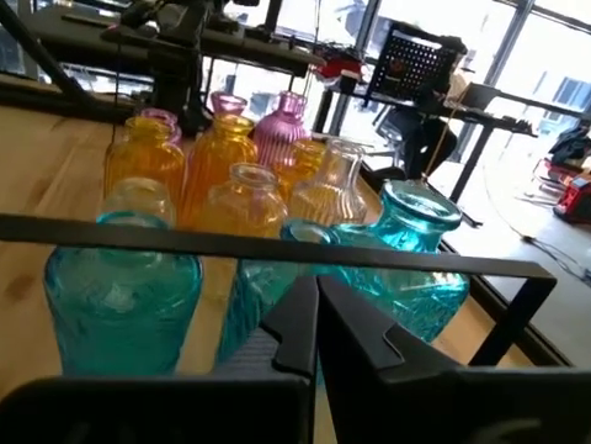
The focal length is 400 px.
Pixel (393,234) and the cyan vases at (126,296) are 14.8 cm apart.
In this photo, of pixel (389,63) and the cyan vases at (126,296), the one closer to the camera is the cyan vases at (126,296).
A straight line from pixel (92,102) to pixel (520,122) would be 311.3 cm long.
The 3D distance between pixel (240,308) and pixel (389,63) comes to 244.7 cm.
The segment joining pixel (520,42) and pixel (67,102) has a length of 465.5 cm.
